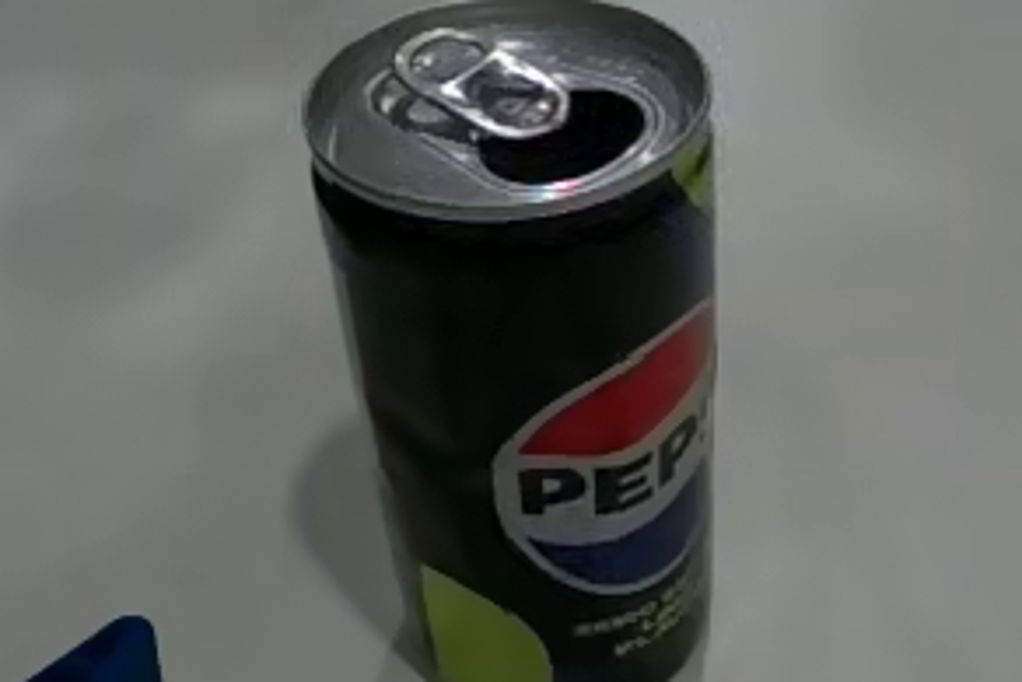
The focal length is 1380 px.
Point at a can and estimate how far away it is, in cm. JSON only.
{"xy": [519, 354], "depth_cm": 16.6}
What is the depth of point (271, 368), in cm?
28.3
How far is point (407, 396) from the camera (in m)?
0.174
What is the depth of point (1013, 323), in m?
0.292
